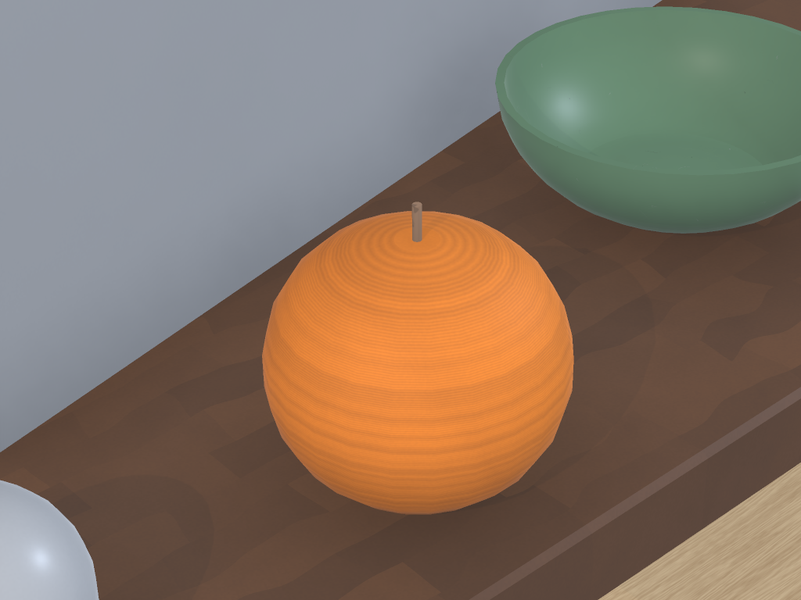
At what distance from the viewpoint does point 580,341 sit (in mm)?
556

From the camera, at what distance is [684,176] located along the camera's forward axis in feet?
1.836

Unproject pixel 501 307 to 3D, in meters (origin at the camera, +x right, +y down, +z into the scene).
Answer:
(0.025, 0.002, 0.452)

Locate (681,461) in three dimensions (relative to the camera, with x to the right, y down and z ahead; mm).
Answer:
(77, 44, 507)

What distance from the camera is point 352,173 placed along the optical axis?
61.4 cm

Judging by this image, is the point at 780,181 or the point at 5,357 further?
the point at 780,181

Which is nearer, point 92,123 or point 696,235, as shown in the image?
point 92,123

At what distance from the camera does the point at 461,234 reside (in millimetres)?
467

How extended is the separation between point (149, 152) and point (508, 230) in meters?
0.138

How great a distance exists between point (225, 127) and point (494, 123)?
0.497 ft

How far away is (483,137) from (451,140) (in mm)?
13

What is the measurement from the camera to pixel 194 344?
21.94 inches

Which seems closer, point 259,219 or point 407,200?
point 259,219

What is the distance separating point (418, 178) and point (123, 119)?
0.504ft

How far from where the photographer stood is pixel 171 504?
1.623ft

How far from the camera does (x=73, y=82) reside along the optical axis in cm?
49.0

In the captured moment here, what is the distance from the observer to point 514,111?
1.951 ft
